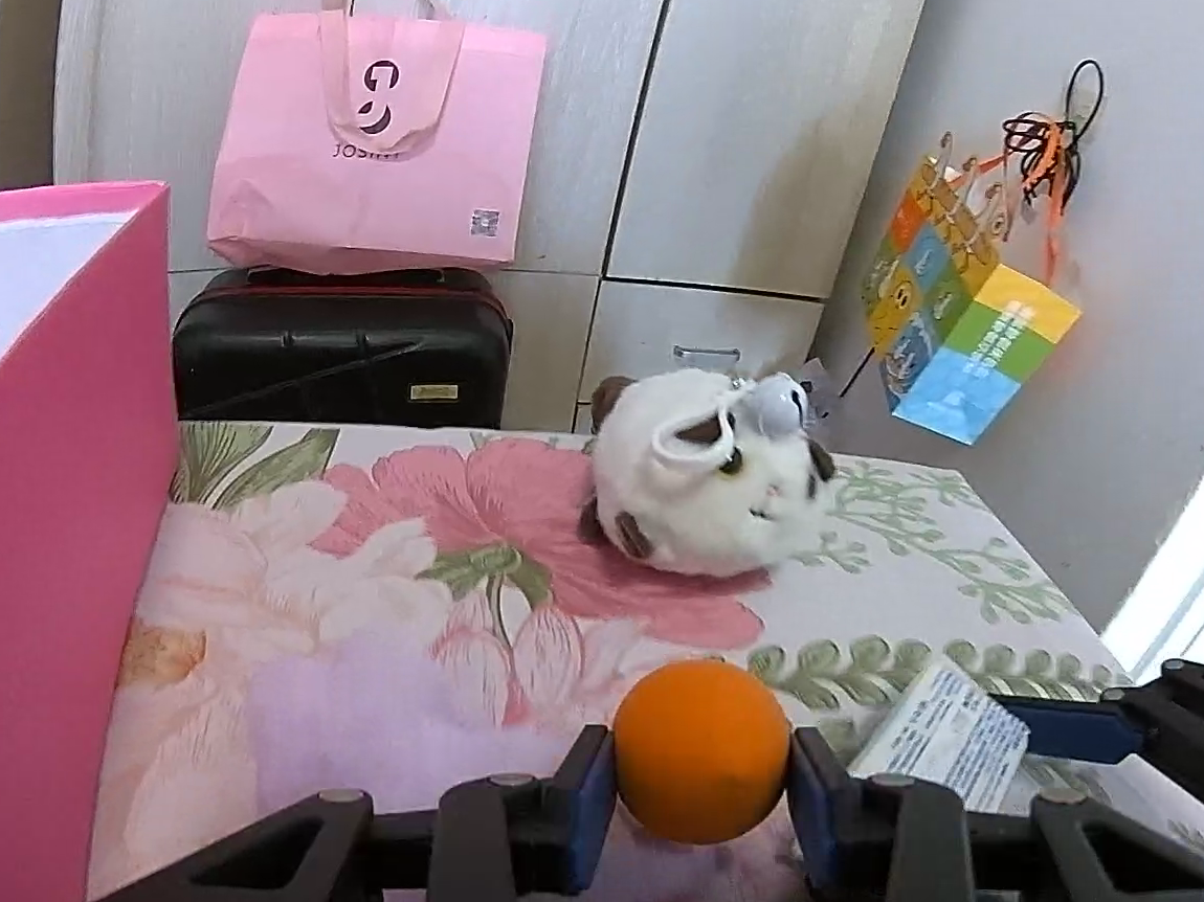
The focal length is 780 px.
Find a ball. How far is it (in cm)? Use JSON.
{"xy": [699, 731], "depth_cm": 14.5}
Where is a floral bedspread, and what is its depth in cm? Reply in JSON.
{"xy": [392, 613], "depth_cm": 22.9}
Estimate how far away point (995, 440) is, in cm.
77.4
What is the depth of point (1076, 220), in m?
0.652
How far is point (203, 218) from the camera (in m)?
0.684
